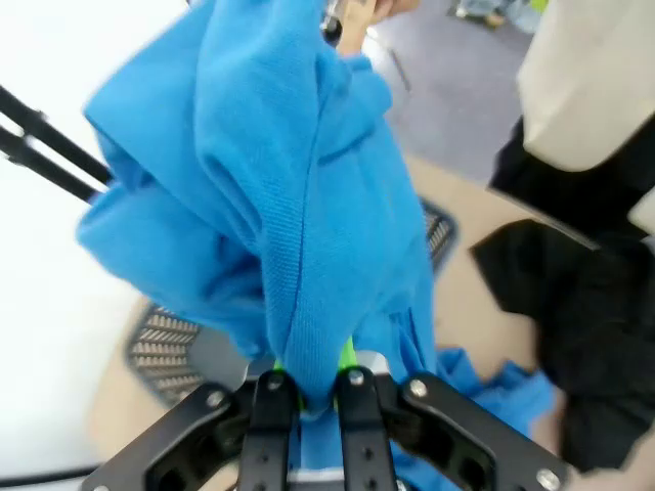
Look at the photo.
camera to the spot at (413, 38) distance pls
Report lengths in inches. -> 64.1in.
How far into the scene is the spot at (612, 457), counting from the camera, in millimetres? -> 302mm.
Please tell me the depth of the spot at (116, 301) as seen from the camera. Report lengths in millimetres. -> 751mm.
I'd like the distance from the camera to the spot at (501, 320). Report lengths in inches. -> 16.2in.
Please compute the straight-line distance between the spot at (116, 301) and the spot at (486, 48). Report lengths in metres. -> 1.875m.
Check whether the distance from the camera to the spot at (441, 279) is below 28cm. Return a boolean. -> False
